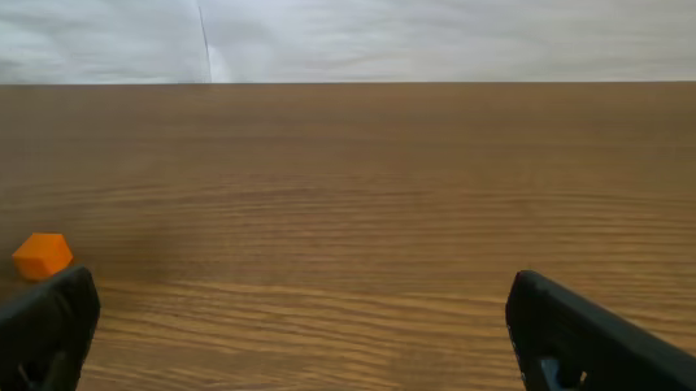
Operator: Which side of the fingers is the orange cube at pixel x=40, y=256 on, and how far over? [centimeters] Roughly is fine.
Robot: Something like 20 centimeters to the left.
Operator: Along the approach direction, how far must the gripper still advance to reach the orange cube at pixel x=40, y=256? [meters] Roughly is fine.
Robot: 0.17 meters along the approach axis.
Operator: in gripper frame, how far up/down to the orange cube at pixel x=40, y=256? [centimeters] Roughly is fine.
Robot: You'd move 14 centimeters down.
